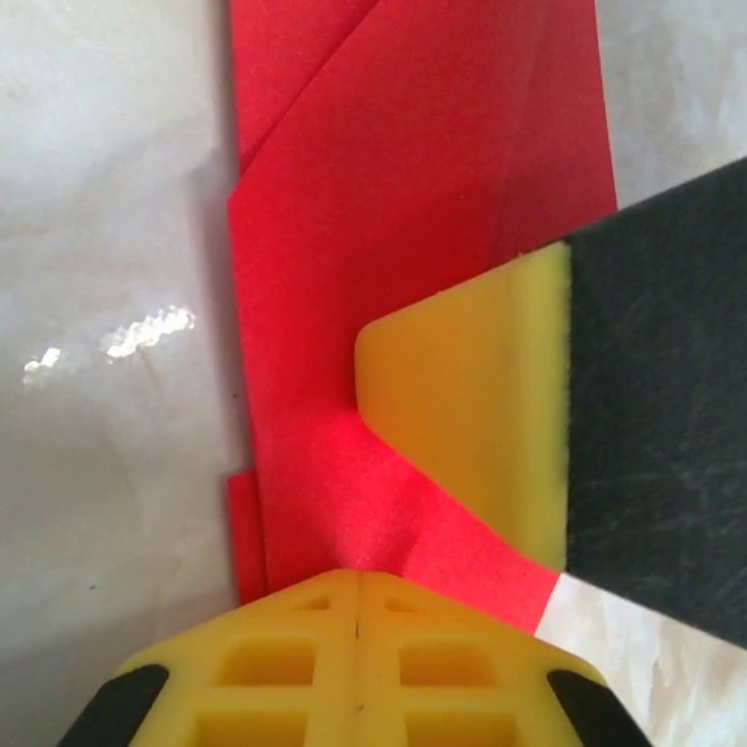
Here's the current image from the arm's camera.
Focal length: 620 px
Determine whether the red paper at (x=396, y=234) is within 3.9 cm of the end-effector fingertips.
Answer:
No
